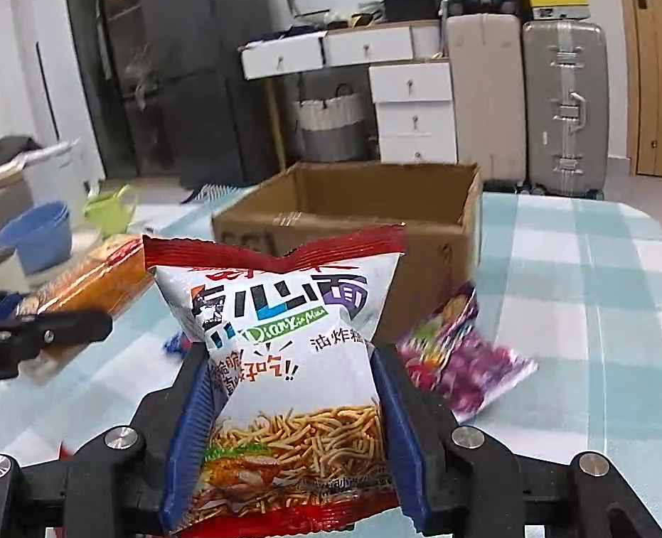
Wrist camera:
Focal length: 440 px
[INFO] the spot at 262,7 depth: 275 centimeters
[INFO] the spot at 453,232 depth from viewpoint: 31 centimeters
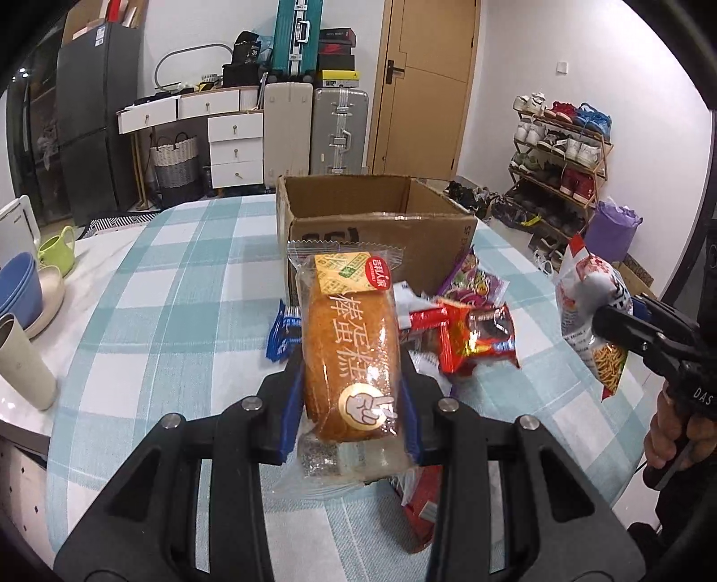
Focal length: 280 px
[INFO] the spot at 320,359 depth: 10 centimeters
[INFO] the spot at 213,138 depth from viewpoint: 176 centimeters
